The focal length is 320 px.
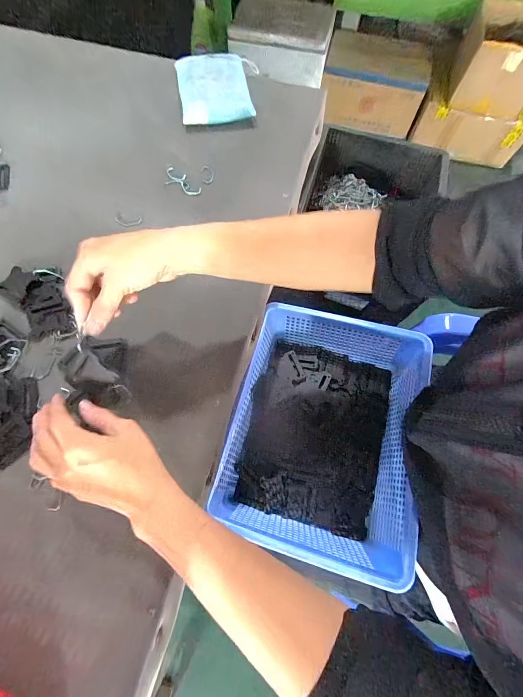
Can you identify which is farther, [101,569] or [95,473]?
[101,569]

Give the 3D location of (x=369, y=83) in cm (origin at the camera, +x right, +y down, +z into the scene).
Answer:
(45.5, -111.9, 133.5)

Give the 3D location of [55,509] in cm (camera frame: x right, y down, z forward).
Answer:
(-20.9, 16.3, 32.1)

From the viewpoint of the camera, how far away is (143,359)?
380mm

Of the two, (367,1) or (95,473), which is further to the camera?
(367,1)

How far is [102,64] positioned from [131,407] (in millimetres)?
675

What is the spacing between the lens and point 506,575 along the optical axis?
173 millimetres

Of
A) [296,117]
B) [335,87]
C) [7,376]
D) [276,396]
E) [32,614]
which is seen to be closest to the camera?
[32,614]

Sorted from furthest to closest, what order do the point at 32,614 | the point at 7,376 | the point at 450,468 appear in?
1. the point at 7,376
2. the point at 32,614
3. the point at 450,468

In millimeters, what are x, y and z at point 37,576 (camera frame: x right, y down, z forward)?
(-214, 217, 302)

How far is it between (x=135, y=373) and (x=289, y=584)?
0.862 ft

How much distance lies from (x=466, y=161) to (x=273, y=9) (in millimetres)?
1130

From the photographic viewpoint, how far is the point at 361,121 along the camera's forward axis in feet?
4.909

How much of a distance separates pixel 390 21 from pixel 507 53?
580 millimetres

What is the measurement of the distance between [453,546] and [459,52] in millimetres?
1921

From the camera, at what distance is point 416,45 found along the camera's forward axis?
59.00 inches

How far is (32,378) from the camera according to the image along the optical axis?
0.367 metres

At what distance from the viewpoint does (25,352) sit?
0.377m

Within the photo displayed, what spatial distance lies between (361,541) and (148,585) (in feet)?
0.888

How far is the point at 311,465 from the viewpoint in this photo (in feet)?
1.457

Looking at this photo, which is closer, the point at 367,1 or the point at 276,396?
the point at 276,396

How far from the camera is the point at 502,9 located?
4.478 ft

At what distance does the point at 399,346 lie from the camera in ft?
1.480
